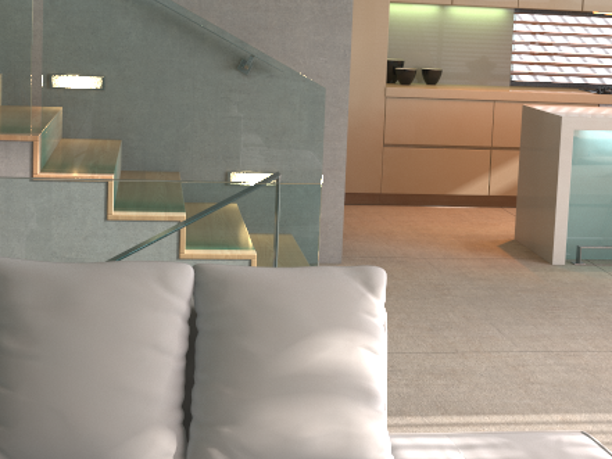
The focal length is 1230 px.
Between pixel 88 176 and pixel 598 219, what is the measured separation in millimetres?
3421

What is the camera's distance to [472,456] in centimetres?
309

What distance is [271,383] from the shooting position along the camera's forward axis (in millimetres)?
2870

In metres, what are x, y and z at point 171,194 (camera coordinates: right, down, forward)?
(-0.38, -0.10, 3.51)

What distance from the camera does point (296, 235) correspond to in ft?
11.7

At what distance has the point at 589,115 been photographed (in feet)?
23.9

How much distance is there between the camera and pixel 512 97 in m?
9.20

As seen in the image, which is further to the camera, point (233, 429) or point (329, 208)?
point (329, 208)

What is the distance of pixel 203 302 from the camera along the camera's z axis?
9.64 feet

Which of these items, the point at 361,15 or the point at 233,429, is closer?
the point at 233,429

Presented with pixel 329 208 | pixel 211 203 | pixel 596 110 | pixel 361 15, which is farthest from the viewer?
pixel 361 15

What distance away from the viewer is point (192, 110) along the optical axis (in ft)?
18.3

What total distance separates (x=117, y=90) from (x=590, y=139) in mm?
3186

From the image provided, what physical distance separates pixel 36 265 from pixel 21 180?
2.07 feet

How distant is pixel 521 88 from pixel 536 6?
693 mm

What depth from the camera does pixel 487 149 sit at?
9.28 metres

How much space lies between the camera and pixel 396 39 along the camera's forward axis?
964 centimetres

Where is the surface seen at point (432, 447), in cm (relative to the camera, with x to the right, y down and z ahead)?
(32, 55, 314)

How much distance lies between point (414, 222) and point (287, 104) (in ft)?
10.3

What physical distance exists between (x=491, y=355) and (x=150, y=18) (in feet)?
6.98

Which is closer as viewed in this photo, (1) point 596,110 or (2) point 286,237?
(2) point 286,237

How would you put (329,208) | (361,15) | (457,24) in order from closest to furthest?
(329,208) → (361,15) → (457,24)

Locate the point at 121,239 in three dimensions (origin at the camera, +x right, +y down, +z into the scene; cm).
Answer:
(-52, 3, 351)
